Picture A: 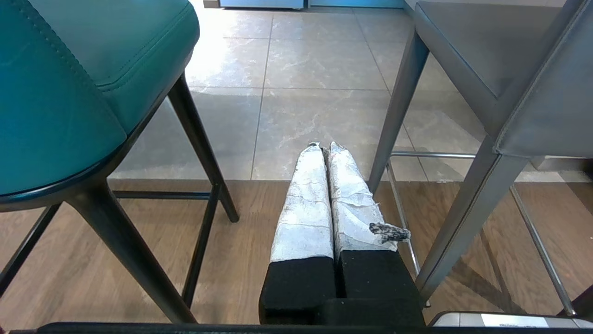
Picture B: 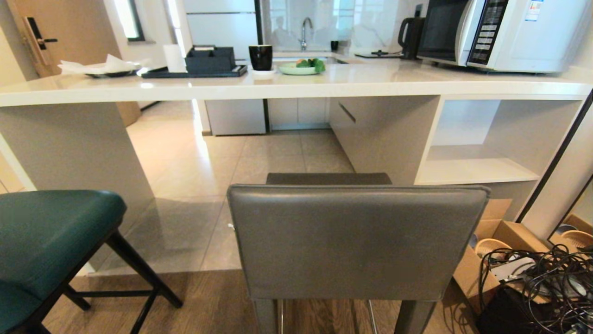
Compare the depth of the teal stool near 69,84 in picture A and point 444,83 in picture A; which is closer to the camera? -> The teal stool near 69,84 in picture A
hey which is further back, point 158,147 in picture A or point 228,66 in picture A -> Point 228,66 in picture A
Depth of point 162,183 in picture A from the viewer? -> About 967 mm
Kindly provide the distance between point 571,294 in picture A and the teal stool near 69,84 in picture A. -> About 1084 mm
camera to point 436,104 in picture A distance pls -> About 1356 mm
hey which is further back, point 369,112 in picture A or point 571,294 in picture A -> Point 369,112 in picture A
